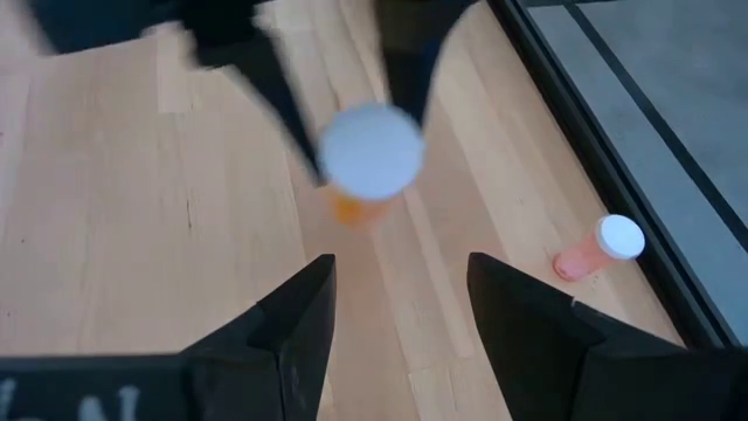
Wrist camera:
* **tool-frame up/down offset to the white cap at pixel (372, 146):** up 2.3 centimeters
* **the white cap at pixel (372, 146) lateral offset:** left 1.2 centimeters
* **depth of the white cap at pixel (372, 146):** 16.6 centimeters
